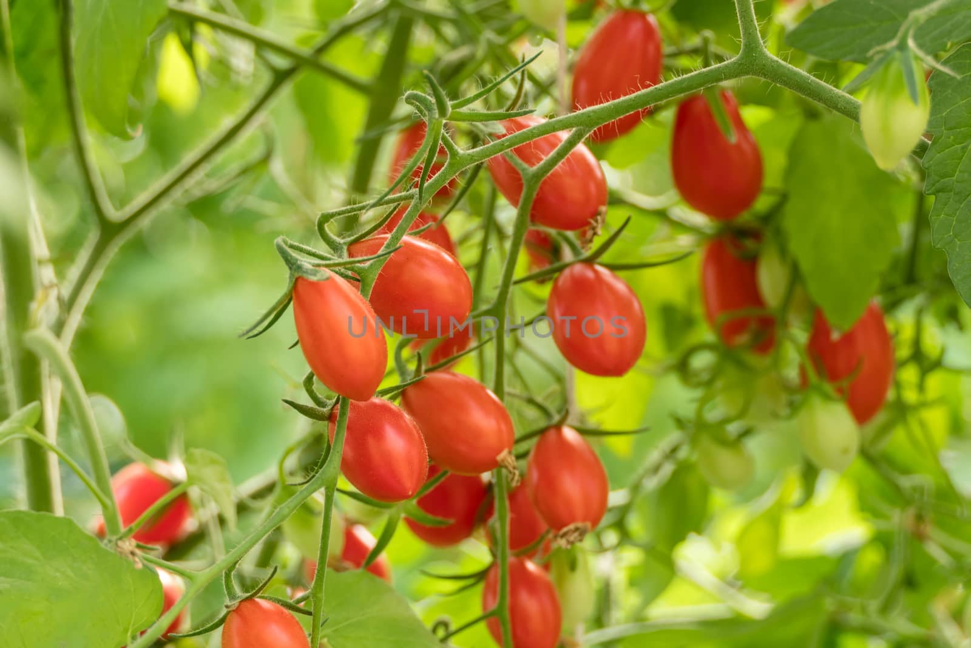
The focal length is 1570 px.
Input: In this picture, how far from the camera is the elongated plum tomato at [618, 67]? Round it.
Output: 49 centimeters
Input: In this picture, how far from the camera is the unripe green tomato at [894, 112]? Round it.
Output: 36 centimeters
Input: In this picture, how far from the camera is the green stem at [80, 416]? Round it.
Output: 47 centimeters
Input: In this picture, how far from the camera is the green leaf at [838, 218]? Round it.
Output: 53 centimeters
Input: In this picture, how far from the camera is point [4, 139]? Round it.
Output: 52 centimeters
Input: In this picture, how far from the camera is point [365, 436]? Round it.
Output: 40 centimeters
